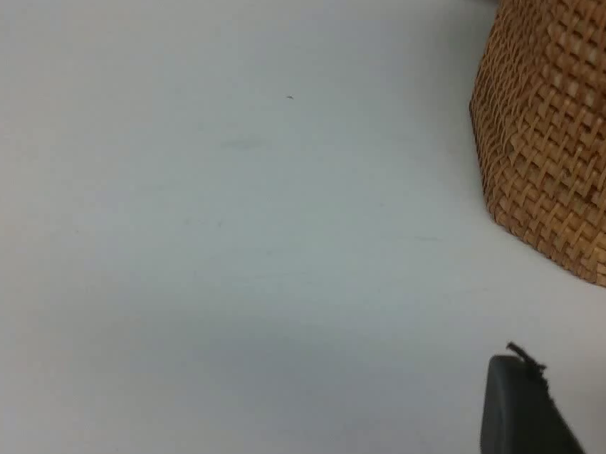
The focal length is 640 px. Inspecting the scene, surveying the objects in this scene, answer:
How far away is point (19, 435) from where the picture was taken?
0.21 metres

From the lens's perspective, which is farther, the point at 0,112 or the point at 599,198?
the point at 0,112

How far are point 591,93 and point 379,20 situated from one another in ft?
0.73

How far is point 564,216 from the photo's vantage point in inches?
10.64

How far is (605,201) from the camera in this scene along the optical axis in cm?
25.5

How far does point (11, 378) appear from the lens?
22.3cm

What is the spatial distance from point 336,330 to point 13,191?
0.15m

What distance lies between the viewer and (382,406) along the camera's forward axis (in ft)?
0.74

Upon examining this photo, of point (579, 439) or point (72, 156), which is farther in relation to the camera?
point (72, 156)

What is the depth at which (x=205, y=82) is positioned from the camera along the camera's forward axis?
364 mm

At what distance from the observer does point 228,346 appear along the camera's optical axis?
239 mm

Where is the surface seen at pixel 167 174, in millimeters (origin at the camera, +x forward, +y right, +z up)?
(306, -63, 24)

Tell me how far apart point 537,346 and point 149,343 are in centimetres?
14.9

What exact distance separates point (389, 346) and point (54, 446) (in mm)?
120

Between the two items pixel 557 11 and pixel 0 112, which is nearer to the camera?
pixel 557 11

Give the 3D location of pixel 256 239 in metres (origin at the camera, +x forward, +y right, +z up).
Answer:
(0.280, -0.020, -0.005)

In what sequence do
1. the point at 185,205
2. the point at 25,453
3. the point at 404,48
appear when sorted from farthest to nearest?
the point at 404,48
the point at 185,205
the point at 25,453

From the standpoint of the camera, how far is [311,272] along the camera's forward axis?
0.27 m

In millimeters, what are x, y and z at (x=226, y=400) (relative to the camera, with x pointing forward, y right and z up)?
(223, -26, -60)

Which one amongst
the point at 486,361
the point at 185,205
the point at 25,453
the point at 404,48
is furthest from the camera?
the point at 404,48

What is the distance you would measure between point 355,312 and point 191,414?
75mm

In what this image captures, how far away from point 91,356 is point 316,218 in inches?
4.43

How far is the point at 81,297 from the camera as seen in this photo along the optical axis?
25.0 centimetres
